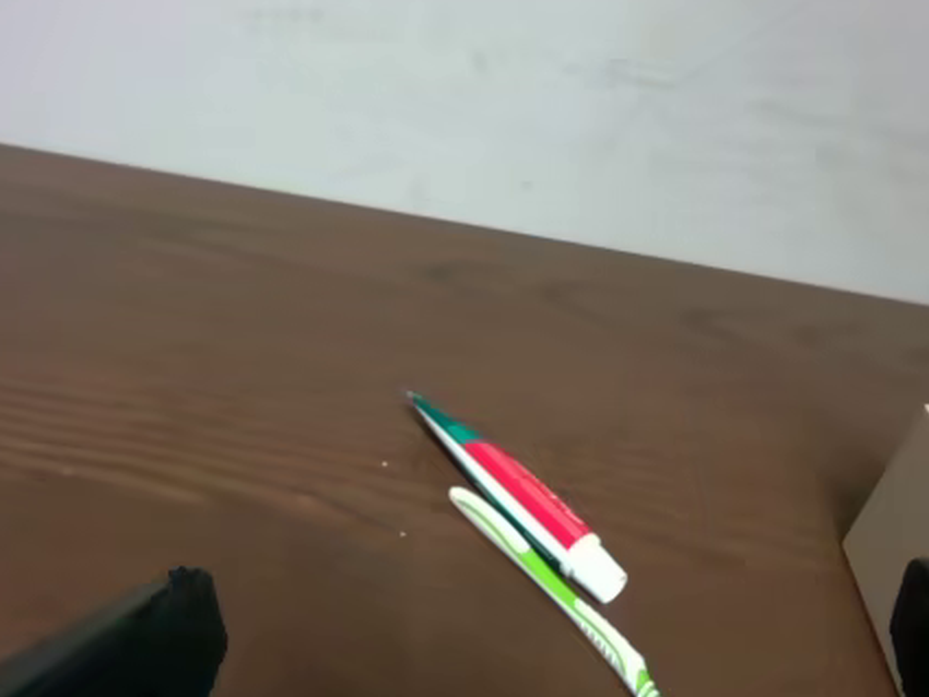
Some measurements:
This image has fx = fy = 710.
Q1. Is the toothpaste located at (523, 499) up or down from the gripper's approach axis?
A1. down

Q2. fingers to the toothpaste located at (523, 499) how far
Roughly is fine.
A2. 23 centimeters

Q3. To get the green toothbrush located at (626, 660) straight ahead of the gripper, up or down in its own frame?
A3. down

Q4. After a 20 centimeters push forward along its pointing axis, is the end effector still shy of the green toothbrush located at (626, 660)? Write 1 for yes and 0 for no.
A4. 0

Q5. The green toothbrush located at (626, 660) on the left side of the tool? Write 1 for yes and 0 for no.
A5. 0

